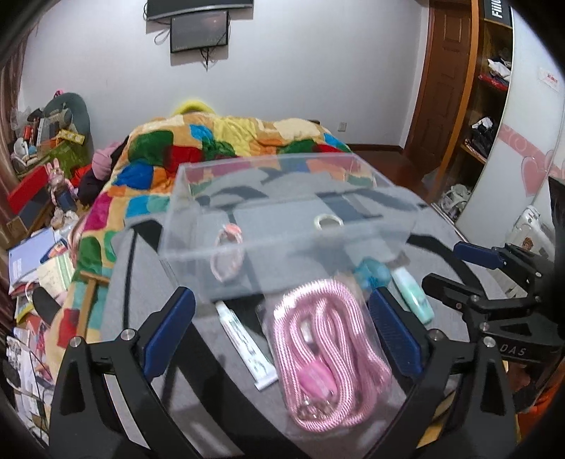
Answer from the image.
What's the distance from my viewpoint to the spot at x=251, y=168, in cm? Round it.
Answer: 28
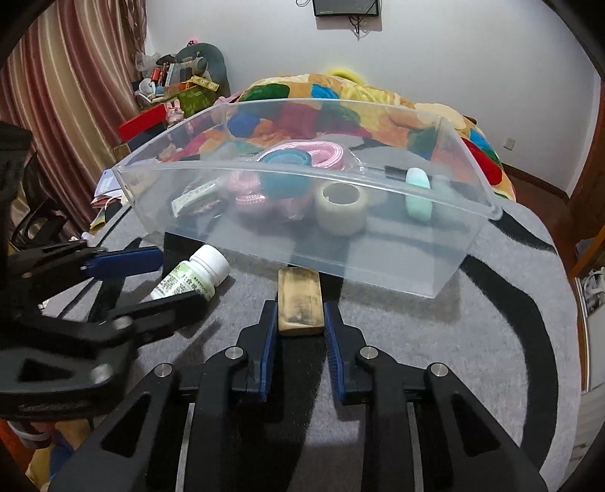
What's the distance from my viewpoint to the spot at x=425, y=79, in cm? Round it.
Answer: 104
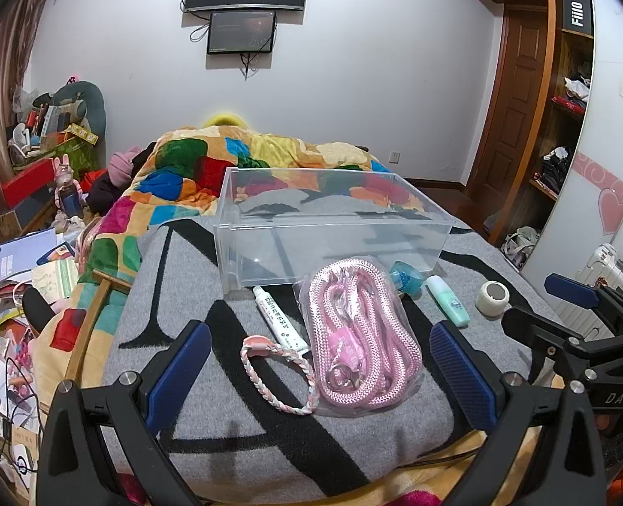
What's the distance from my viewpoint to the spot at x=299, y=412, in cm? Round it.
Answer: 15
